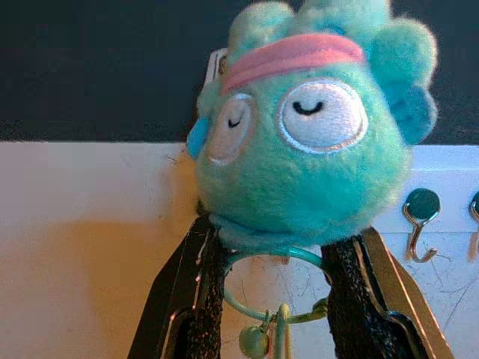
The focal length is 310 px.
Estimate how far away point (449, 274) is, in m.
0.156
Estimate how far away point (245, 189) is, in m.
0.077
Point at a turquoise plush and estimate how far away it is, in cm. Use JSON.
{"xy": [281, 194], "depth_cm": 7.5}
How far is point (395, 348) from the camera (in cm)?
6.4
